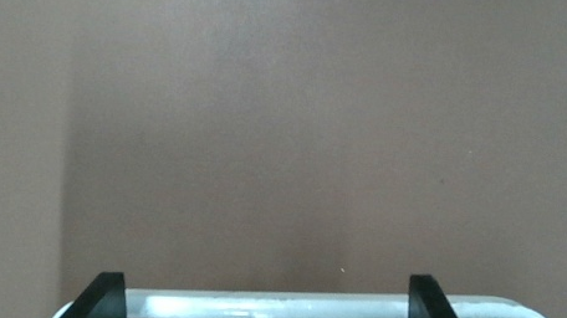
<question>Please tell me how far I should go up or down in the gripper's frame to center on the white handle at (318, 307). Give it in metres. Format: JSON Count down as positive.</question>
<answer>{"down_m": 0.002}</answer>
<question>please estimate depth for the white handle at (318, 307)
Give it in metres. Format: JSON</question>
<answer>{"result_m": 0.164}</answer>
<question>The white handle at (318, 307) right of the gripper? Format: JSON</question>
<answer>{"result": true}</answer>
